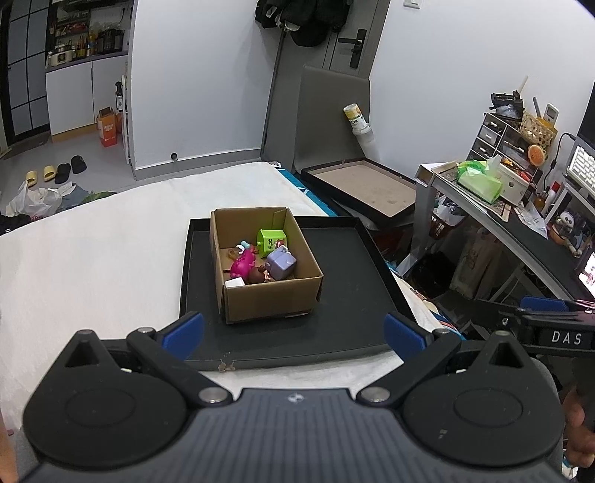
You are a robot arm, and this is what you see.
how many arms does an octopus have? Eight arms
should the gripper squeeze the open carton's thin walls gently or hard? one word Gently
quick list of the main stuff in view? A carton of small colorful items on a black tray, a white-covered surface, a chair, a cluttered desk, a door and some slippers.
whats closer to the camera the point at column 144, row 88 or the white bed at column 93, row 260 The white bed at column 93, row 260
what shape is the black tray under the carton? Rectangular with a raised rim
